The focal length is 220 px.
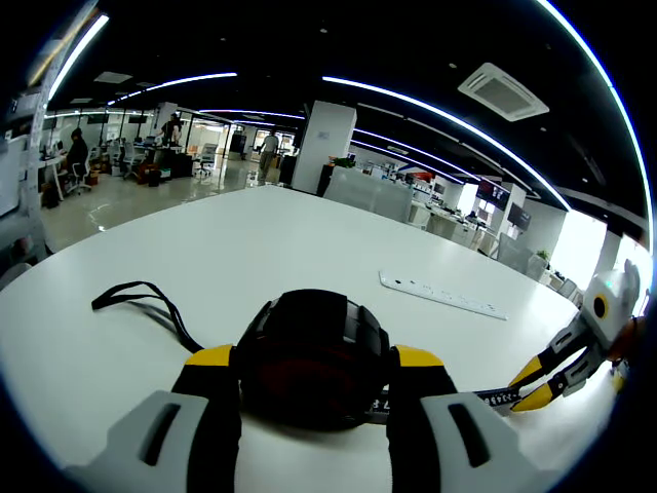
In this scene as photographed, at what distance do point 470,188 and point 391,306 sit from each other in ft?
20.751

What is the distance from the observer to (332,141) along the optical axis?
483.3 centimetres

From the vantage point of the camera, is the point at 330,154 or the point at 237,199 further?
the point at 330,154

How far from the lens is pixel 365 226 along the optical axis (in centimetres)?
62.9

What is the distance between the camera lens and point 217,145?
455.1 centimetres

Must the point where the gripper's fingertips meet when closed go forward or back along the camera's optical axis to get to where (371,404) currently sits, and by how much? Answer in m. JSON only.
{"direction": "back", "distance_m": 0.020}

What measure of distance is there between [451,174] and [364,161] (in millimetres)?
2574

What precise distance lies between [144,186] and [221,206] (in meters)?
4.063

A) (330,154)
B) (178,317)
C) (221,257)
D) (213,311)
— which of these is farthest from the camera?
(330,154)

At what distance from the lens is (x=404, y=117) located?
428.9 centimetres

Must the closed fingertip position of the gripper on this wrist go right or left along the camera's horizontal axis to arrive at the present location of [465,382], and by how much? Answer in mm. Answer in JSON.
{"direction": "right", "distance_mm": 147}

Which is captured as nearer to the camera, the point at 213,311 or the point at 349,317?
the point at 349,317

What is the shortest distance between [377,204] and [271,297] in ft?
3.064

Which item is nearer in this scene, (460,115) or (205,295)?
(205,295)

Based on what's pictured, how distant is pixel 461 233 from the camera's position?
2790 mm

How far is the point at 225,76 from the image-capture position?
324.6 centimetres

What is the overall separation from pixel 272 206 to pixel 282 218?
9.3cm

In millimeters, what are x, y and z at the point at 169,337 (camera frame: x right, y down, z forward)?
(-126, 73, 136)

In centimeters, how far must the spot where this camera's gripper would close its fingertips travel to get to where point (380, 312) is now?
15.1

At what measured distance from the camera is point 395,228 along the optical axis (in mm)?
723

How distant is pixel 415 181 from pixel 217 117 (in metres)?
5.553

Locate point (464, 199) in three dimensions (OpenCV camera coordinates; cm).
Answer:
(392.5, -135.9, 489.9)

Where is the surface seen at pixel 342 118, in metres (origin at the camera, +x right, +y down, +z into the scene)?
(0.508, -3.226, 4.638)

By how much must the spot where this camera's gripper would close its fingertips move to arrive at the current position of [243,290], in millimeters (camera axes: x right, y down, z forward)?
(-89, -13, 109)

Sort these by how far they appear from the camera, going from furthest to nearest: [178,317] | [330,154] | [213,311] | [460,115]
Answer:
[330,154], [460,115], [213,311], [178,317]

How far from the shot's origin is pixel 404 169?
209.67 inches

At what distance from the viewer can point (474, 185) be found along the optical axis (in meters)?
4.816
